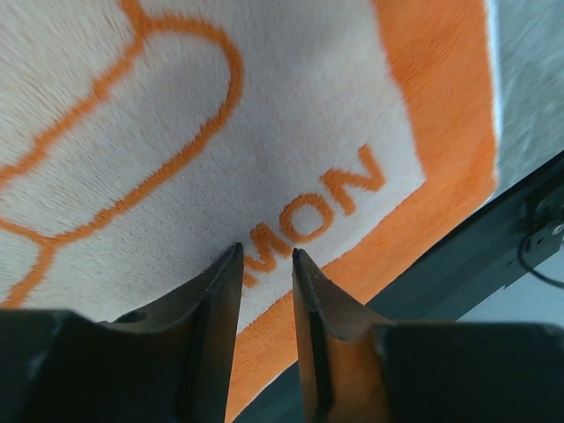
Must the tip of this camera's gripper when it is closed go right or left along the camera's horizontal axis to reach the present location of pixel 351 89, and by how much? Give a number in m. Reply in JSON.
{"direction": "right", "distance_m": 0.033}

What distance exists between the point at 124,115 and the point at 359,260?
0.133m

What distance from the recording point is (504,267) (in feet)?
0.974

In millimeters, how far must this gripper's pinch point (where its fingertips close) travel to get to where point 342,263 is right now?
49

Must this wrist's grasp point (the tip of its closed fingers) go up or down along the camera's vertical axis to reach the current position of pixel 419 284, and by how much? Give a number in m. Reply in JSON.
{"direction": "down", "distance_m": 0.033}

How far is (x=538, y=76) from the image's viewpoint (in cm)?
18.4

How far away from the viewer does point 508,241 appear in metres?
0.273

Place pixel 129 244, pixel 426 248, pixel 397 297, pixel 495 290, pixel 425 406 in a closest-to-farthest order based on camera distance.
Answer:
1. pixel 425 406
2. pixel 129 244
3. pixel 426 248
4. pixel 397 297
5. pixel 495 290

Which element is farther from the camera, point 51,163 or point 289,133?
point 289,133

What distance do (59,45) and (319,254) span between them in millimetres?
128

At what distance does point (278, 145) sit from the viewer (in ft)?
0.424

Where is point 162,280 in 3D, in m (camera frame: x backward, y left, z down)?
(-0.140, 0.048, 0.027)

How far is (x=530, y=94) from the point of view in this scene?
0.623 ft

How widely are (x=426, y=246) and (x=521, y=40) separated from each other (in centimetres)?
11.6

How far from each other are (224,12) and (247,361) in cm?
17.0

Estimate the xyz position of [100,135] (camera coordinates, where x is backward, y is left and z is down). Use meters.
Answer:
(-0.101, 0.054, -0.023)

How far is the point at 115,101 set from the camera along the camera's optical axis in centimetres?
9.8

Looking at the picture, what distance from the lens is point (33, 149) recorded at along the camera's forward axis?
0.316ft

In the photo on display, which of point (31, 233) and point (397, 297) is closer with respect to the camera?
point (31, 233)

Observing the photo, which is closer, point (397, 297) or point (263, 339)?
point (263, 339)

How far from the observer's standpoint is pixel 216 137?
117mm

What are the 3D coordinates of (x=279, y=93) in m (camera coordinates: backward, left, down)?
(-0.119, 0.000, -0.041)

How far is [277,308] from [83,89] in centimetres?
13.2

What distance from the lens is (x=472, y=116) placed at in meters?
0.167

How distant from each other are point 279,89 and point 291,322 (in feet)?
0.415

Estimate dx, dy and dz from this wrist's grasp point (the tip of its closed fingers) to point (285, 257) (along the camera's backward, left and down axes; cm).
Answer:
(-1.4, -0.8, 0.3)

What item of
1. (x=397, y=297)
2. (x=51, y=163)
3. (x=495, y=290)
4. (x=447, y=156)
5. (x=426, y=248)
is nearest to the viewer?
(x=51, y=163)
